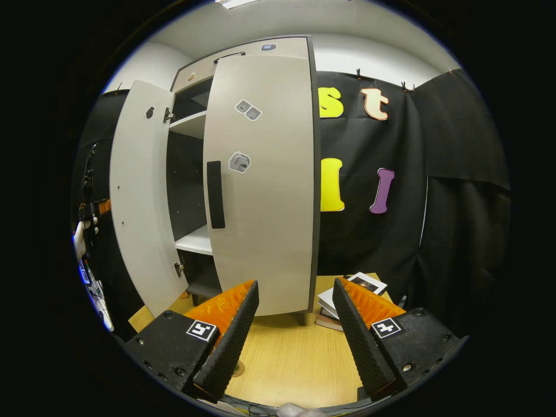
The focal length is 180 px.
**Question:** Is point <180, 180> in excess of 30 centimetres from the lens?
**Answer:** Yes.

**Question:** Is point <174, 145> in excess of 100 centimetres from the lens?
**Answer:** No.

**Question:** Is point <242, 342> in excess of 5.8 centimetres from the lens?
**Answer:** Yes.

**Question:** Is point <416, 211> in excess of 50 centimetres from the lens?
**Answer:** Yes.

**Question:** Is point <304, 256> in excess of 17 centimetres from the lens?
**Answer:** Yes.

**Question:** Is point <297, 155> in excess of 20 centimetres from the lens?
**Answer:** Yes.

